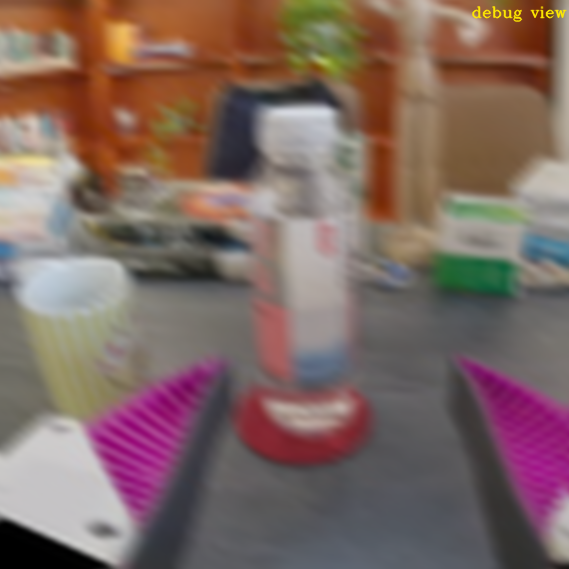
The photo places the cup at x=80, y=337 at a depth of 271 mm.
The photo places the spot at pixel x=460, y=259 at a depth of 440 mm.
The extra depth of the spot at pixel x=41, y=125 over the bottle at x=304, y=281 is 2000 mm.
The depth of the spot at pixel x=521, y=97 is 1015 mm.
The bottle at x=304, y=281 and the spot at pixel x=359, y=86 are 2376 mm apart.
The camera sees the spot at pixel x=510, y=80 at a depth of 2290 mm.
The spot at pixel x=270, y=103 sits 1114 mm from the camera.
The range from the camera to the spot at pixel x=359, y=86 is 2354 mm.
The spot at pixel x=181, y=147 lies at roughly 2722 mm from the camera.
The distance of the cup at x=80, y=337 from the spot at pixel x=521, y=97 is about 1120 mm.
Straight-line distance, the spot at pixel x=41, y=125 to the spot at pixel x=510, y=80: 2558 mm.
